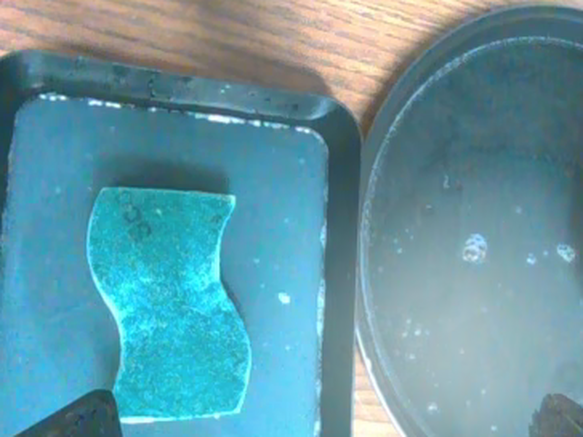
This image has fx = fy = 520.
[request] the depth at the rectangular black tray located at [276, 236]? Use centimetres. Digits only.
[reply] 30.9
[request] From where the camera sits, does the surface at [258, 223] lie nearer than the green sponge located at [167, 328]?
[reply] no
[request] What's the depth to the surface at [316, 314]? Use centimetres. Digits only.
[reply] 30.9
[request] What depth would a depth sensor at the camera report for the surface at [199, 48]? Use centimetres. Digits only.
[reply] 31.2
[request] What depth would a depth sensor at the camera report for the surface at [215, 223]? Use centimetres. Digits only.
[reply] 27.8
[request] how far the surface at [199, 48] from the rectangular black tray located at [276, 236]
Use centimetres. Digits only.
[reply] 11.9
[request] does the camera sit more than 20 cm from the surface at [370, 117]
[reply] yes
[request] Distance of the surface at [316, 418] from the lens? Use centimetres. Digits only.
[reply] 30.2
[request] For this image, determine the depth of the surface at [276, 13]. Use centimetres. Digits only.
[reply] 32.8
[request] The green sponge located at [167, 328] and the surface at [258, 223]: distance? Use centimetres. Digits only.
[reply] 8.0
